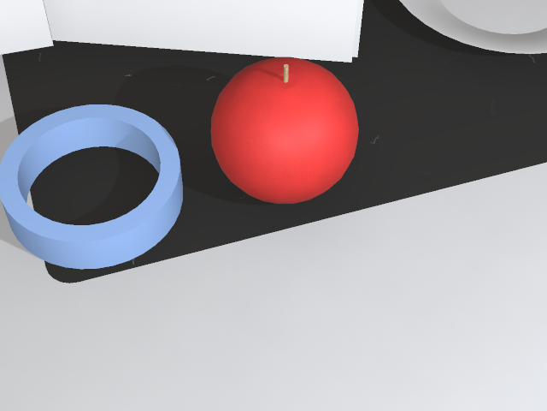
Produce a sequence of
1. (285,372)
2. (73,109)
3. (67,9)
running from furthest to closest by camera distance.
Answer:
(67,9) → (73,109) → (285,372)

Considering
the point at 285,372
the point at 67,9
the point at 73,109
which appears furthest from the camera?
the point at 67,9

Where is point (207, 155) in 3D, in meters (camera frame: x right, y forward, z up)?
(-0.038, 0.526, 0.029)

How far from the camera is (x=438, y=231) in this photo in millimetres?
494

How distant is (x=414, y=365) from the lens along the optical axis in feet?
1.454

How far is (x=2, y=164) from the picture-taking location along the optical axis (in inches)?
19.24

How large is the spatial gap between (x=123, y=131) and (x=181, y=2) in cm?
9.3

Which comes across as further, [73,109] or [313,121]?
[73,109]

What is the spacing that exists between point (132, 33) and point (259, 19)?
83 millimetres

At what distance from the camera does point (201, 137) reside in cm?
53.5

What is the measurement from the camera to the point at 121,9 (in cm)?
56.1

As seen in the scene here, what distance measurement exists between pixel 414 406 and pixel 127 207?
0.619 feet

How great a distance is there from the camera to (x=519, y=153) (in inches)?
20.85

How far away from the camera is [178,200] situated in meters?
0.492

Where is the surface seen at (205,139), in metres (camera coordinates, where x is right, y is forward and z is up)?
(-0.040, 0.534, 0.038)

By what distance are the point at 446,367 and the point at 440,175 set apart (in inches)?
4.82

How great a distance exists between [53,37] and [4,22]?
3.7cm

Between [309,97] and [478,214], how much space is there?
0.120 meters

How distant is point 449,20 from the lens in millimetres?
588

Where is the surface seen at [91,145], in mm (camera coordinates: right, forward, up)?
(-106, 528, 35)

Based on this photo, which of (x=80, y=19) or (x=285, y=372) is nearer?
(x=285, y=372)

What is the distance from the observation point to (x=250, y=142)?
455mm
